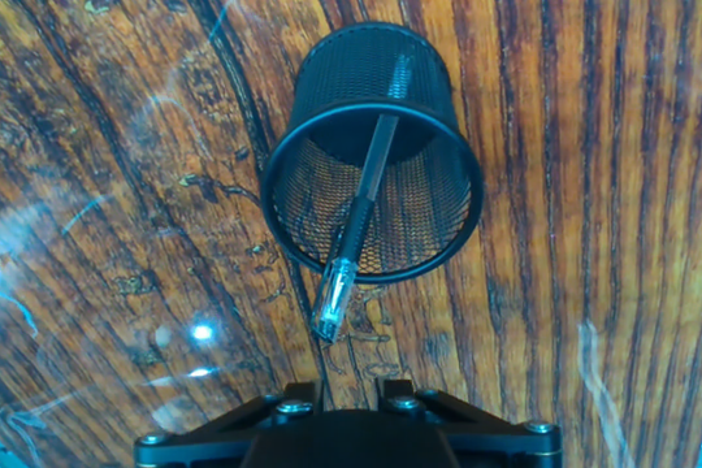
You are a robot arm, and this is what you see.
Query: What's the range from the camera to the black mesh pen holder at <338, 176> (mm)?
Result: The camera is 345 millimeters from the black mesh pen holder at <338, 176>.
